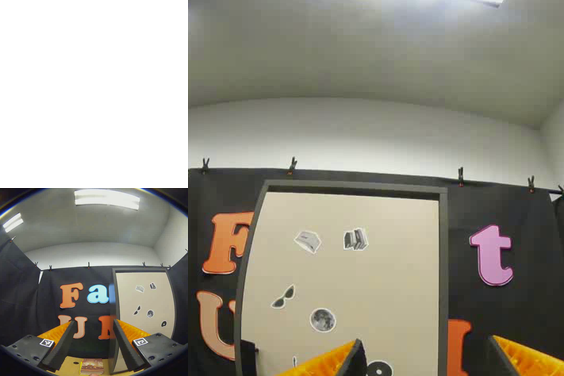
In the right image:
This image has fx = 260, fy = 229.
### In terms of distance to the camera, which is greater: the cabinet located at x=344, y=330 or point x=220, y=312?
point x=220, y=312

### For point x=366, y=337 and point x=303, y=241, whose distance to the camera is larger?
point x=303, y=241

### Distance between the cabinet located at x=344, y=330 and point x=366, y=337 please
Answer in centimetres. A rough figure will do.
approx. 4 centimetres

### Work out how far point x=282, y=330 is from the camera's viewpoint. Answer in centimetres. A rough figure will do.
approx. 37 centimetres

